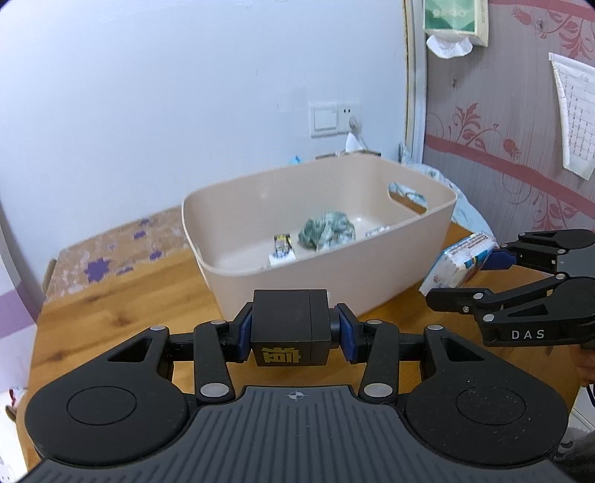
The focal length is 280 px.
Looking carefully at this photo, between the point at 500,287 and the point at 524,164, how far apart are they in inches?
19.90

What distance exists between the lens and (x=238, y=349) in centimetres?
10.2

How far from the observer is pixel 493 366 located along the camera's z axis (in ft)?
0.196

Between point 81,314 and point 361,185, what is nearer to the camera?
point 81,314

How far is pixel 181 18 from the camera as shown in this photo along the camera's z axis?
39.1cm

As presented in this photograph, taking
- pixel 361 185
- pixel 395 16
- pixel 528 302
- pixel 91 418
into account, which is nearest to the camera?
pixel 91 418

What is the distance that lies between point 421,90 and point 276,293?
0.915 metres

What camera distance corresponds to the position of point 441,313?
0.963ft

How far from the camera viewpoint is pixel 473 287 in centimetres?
32.3

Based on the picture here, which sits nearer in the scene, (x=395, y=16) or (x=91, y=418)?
(x=91, y=418)

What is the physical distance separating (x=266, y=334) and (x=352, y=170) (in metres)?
0.361

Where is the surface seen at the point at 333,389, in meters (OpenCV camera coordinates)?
(0.009, 0.036, 0.062)

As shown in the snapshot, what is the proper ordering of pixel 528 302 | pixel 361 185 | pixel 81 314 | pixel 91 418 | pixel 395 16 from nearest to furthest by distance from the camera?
1. pixel 91 418
2. pixel 528 302
3. pixel 81 314
4. pixel 361 185
5. pixel 395 16

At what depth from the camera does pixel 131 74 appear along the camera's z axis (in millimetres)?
403

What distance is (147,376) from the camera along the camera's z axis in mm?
61

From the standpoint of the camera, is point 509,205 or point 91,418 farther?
point 509,205

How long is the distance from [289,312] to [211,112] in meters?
0.548

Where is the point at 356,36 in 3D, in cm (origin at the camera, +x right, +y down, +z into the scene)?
(16.4, -57.9, 60.3)

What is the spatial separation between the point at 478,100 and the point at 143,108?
0.869 meters

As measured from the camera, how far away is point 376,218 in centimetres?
44.9

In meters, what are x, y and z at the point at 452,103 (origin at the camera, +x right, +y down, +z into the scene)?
(0.485, -0.440, 0.685)

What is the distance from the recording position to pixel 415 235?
0.252 meters

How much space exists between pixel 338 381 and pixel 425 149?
0.873 metres
